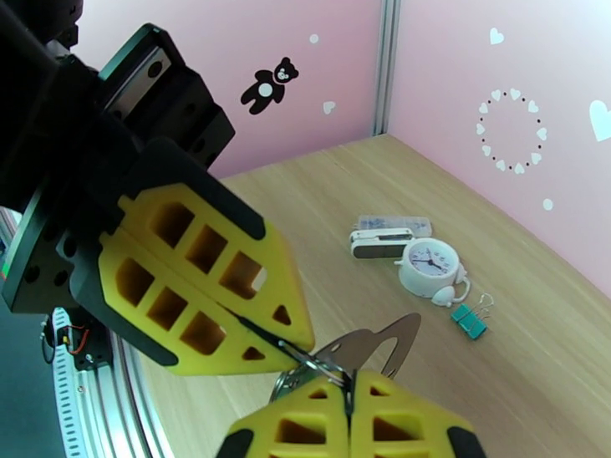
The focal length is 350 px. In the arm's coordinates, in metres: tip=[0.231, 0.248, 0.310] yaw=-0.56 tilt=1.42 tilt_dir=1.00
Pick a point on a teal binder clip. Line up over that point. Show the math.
Teal binder clip: pixel (467, 318)
Spot straight below the gripper: below the picture
Offset right in the picture ≈ 0.184 m
Offset up in the picture ≈ 0.233 m
Picture right, in the arm's axes = (cos(yaw), sin(yaw)) = (cos(-0.56), sin(-0.56)) = (0.847, -0.531)
Picture up, in the arm's axes = (-sin(yaw), cos(yaw)) = (0.531, 0.847)
Move = offset right × picture right + offset up × picture up = 0.184 × (0.847, -0.531) + 0.233 × (0.531, 0.847) = (0.280, 0.100) m
New position = tip + move = (0.231, 0.248) + (0.280, 0.100) = (0.511, 0.348) m
Length of the move = √(0.280² + 0.100²) = 0.297 m
Lined up already (within 0.02 m)? 0.297 ≥ 0.02, so no
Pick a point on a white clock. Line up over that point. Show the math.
White clock: pixel (430, 268)
Spot straight below the gripper: below the picture
Offset right in the picture ≈ 0.139 m
Offset up in the picture ≈ 0.314 m
Picture right, in the arm's axes = (cos(yaw), sin(yaw)) = (cos(-0.56), sin(-0.56)) = (0.847, -0.531)
Picture up, in the arm's axes = (-sin(yaw), cos(yaw)) = (0.531, 0.847)
Move = offset right × picture right + offset up × picture up = 0.139 × (0.847, -0.531) + 0.314 × (0.531, 0.847) = (0.284, 0.192) m
New position = tip + move = (0.231, 0.248) + (0.284, 0.192) = (0.515, 0.440) m
Length of the move = √(0.284² + 0.192²) = 0.343 m
Lined up already (within 0.02 m)? 0.343 ≥ 0.02, so no
